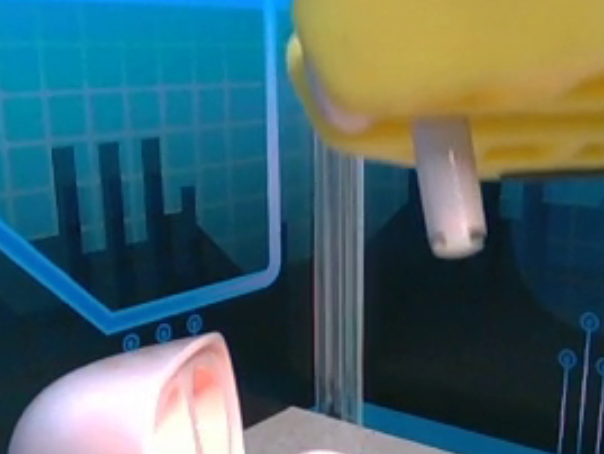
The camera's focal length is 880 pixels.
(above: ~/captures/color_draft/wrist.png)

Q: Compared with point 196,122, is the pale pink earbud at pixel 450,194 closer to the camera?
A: Yes
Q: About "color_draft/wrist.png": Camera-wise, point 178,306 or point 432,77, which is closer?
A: Point 432,77
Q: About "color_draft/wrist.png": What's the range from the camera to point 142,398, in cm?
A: 6.8 centimeters
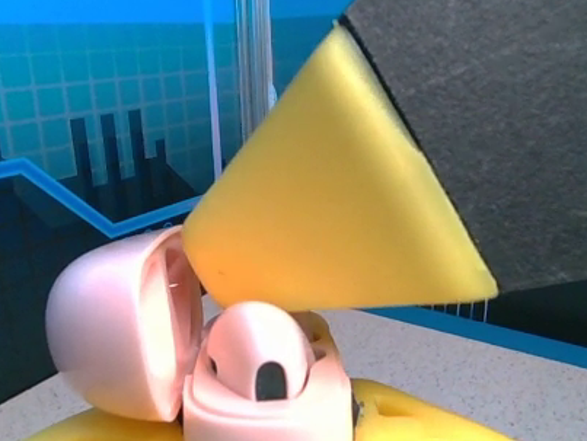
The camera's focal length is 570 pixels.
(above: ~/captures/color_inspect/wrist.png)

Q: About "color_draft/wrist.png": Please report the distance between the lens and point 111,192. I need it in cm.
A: 72.0 centimeters
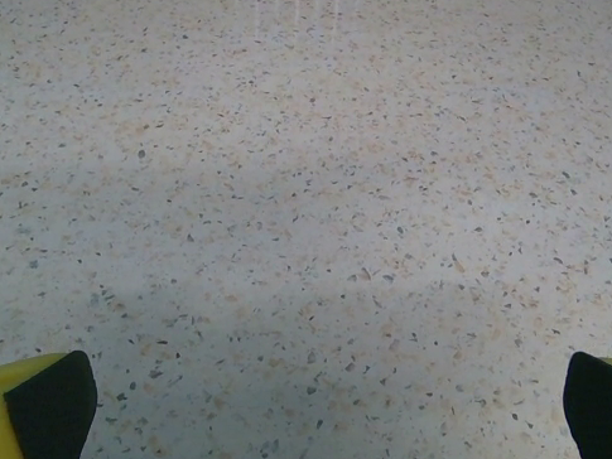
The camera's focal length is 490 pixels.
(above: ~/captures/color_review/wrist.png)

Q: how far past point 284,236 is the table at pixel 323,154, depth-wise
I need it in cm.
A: 3.3 centimeters
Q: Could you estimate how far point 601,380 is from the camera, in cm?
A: 8.7 centimeters
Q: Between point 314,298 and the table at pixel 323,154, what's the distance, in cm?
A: 8.1 centimeters
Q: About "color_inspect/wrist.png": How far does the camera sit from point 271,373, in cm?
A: 6.1 centimeters
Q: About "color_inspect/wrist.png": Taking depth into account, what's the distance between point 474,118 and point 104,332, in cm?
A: 4.7 centimeters
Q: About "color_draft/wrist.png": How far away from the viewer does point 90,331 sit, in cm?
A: 71.5 centimeters
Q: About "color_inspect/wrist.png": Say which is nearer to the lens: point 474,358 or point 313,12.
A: Point 474,358
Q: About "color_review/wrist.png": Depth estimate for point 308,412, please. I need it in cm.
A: 16.6 centimeters
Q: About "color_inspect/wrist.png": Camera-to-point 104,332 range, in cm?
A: 6.1 centimeters
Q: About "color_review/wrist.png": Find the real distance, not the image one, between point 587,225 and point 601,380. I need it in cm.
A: 16.1 centimeters
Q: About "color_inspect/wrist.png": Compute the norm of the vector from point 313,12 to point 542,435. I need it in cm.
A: 59.3 centimeters
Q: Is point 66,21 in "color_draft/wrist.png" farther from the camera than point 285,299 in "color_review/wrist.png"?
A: Yes
